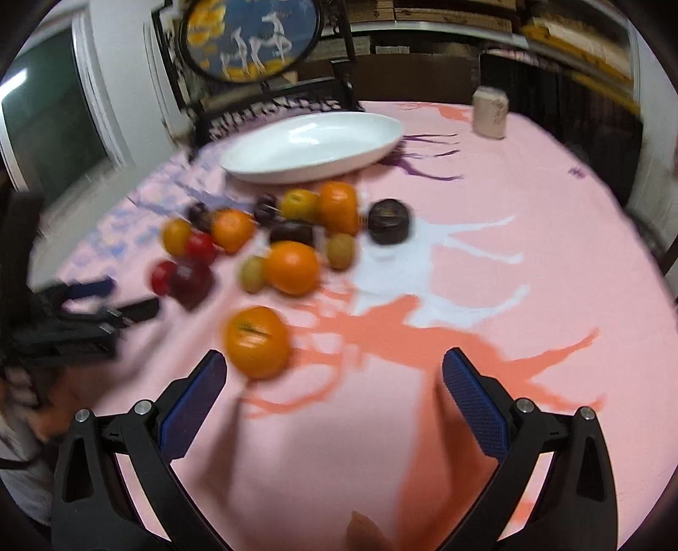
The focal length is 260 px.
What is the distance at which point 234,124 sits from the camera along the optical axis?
492 millimetres

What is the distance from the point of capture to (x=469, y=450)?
0.093m

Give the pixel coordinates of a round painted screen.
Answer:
(254, 38)

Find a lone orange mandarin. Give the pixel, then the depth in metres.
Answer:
(256, 341), 0.121 metres

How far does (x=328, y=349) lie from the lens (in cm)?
14.7

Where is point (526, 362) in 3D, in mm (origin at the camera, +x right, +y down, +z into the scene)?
(111, 50, 116)

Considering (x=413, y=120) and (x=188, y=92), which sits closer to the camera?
(x=413, y=120)

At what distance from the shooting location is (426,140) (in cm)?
33.9

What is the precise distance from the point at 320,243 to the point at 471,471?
18.7cm

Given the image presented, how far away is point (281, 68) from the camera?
413 millimetres

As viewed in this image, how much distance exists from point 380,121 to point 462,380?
1.268ft

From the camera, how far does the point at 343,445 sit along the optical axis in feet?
0.350

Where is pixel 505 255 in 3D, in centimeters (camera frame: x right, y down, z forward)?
(13.3, -1.6, 17.3)

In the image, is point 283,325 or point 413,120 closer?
point 283,325

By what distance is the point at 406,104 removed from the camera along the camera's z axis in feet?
1.710

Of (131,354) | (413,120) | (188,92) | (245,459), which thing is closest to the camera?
(245,459)

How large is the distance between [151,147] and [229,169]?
1.297 m

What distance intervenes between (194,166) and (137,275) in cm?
31.2

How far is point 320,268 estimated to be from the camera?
168 mm
